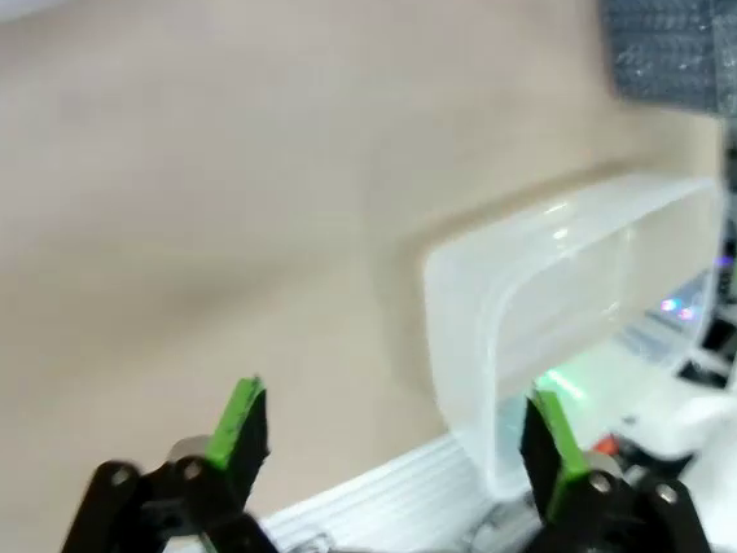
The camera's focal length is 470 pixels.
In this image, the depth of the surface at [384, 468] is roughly 39.6 cm.
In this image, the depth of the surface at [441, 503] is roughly 45.8 cm.
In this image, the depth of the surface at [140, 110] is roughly 22.1 cm.
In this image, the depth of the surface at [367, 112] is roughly 28.4 cm.
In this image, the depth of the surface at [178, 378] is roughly 27.9 cm.
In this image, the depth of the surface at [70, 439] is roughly 25.3 cm.
